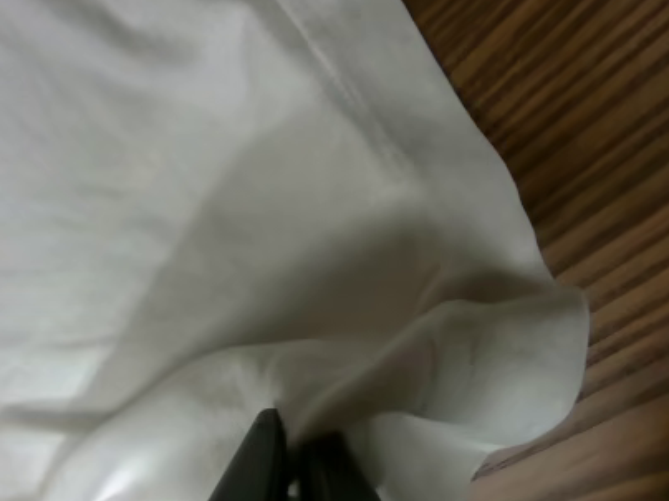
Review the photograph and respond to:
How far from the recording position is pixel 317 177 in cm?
16.4

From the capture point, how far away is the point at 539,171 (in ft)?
0.462

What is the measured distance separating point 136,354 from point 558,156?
181mm

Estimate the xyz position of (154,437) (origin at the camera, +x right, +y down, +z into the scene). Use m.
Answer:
(-0.082, 0.086, 0.243)

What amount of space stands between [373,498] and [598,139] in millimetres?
107

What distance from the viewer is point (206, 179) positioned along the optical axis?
0.177 meters

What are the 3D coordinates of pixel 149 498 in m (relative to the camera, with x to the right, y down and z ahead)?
(-0.092, 0.123, 0.264)

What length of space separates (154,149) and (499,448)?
147 mm

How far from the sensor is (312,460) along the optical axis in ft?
0.242

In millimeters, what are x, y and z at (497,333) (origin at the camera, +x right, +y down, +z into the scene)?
(45, 23, 153)

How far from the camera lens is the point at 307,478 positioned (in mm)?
73

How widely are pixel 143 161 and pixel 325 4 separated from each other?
3.31 inches

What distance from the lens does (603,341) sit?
0.155 m

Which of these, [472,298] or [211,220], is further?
[211,220]

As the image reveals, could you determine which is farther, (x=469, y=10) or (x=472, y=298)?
(x=472, y=298)

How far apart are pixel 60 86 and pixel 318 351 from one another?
128mm

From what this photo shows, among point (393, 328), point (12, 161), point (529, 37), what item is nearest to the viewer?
point (529, 37)

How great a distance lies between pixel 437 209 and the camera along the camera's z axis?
154mm

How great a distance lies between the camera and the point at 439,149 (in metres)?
0.146

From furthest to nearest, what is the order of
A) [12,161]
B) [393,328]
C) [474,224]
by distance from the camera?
1. [12,161]
2. [393,328]
3. [474,224]

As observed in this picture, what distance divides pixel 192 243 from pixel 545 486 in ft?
0.478

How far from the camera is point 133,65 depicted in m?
0.165

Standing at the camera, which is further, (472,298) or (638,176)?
(472,298)
